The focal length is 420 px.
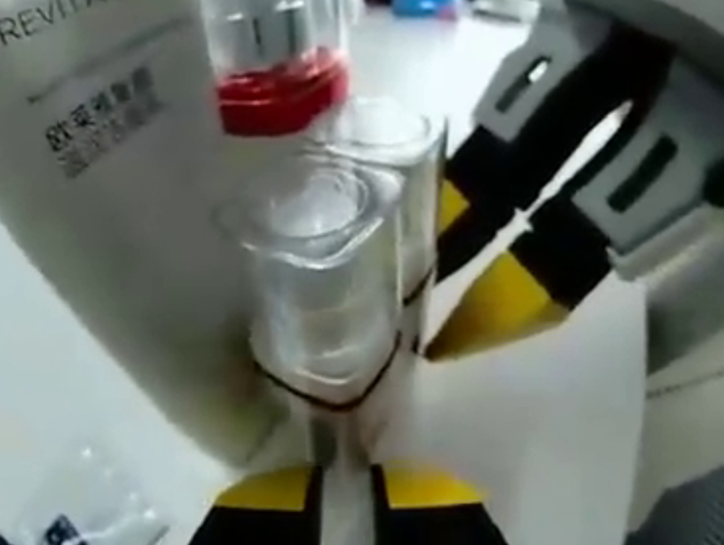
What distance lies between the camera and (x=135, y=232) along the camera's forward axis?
2.37 inches

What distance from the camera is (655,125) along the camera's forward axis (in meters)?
0.09

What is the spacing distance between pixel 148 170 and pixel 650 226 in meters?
0.11

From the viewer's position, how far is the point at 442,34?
0.62 m

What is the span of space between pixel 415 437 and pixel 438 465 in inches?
0.60

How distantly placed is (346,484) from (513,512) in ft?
0.22

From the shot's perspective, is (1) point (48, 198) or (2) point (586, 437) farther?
(2) point (586, 437)

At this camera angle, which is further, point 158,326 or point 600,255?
point 600,255

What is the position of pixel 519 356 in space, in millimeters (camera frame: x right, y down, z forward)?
(75, 39, 185)

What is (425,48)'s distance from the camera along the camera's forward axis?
0.55 meters

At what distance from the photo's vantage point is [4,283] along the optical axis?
22.3 centimetres

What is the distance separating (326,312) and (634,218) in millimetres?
80

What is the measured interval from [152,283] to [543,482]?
0.16m

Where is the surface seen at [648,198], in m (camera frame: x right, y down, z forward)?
(0.074, -0.019, 0.088)

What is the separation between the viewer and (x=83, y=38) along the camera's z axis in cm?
4.2

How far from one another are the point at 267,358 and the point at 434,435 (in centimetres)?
10.2

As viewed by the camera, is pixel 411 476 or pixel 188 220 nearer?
pixel 188 220

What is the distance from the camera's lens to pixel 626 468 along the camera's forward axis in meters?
0.14

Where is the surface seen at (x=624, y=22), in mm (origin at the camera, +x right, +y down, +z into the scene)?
(81, -76, 92)

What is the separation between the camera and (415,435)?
160 millimetres

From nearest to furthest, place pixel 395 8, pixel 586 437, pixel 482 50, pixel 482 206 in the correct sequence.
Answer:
pixel 482 206
pixel 586 437
pixel 482 50
pixel 395 8

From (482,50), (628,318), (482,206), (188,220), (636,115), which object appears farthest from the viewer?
(482,50)

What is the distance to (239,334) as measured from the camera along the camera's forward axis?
92 mm
